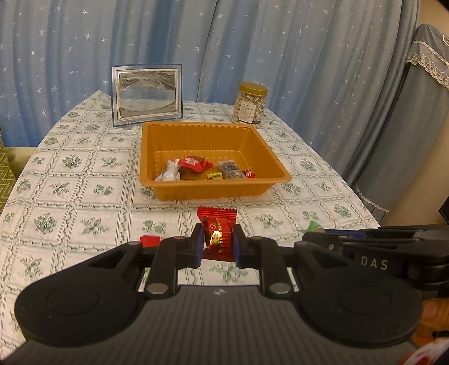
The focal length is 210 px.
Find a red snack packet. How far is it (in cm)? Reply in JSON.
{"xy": [197, 164], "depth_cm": 39.9}
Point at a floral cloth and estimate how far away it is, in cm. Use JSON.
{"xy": [78, 200], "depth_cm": 31.0}
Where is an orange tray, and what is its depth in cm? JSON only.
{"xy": [217, 142], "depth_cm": 50.5}
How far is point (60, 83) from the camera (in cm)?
62.7
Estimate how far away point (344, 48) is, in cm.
75.2
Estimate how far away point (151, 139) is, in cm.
43.9
